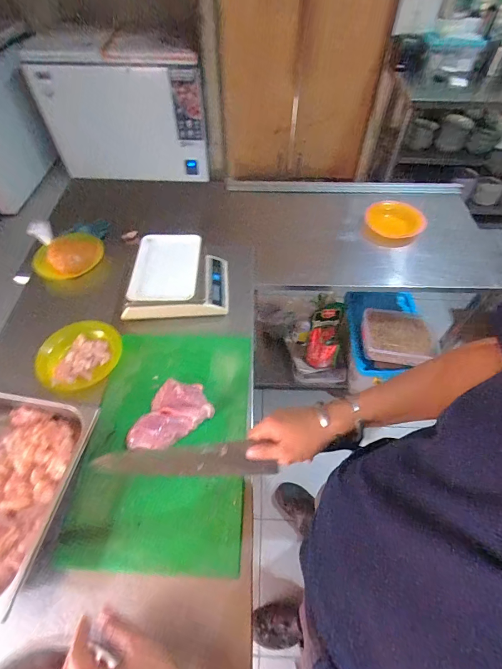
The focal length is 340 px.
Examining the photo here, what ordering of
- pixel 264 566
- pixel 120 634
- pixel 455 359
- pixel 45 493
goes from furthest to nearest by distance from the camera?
pixel 264 566 → pixel 45 493 → pixel 455 359 → pixel 120 634

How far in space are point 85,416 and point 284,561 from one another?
101.6 centimetres

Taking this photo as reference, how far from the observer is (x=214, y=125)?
7.536ft

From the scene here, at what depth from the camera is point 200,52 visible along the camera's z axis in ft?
5.804

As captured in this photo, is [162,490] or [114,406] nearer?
[162,490]

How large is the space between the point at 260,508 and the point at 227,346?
2.844ft

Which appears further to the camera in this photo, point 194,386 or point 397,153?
point 397,153

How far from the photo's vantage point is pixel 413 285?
1.020 meters

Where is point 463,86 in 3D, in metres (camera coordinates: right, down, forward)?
(1.272, -1.481, 2.038)

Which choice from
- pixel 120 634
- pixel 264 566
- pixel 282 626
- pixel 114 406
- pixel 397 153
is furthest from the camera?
pixel 397 153

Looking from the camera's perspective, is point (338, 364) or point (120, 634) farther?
point (338, 364)

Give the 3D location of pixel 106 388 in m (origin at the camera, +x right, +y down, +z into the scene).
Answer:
(-0.291, 0.109, 0.687)

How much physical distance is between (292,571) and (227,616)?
0.841 meters

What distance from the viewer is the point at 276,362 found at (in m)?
1.561

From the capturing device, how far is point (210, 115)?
2198mm

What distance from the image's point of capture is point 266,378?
1.573m

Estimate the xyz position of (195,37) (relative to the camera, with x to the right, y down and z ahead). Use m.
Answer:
(-0.277, -1.473, 1.694)

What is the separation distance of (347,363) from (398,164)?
1290mm

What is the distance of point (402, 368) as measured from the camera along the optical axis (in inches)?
50.59

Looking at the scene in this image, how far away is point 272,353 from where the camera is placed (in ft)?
5.090

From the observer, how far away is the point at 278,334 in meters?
1.527

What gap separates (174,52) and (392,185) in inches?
59.46

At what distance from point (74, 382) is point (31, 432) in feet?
0.408
